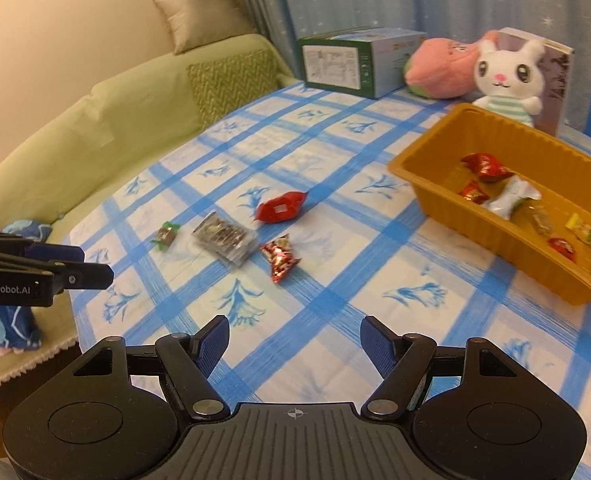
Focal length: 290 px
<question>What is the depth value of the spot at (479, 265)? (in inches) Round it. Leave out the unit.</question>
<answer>10</answer>
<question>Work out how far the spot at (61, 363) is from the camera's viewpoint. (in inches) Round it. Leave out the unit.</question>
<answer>38</answer>
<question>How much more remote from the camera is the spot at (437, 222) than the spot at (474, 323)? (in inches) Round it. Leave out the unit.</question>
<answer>3</answer>
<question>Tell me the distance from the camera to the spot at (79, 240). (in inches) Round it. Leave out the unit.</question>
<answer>17</answer>
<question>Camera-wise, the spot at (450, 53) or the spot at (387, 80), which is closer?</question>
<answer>spot at (450, 53)</answer>
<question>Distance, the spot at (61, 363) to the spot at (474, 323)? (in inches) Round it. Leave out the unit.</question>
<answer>60</answer>
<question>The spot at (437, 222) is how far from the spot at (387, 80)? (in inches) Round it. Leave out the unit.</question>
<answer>16</answer>
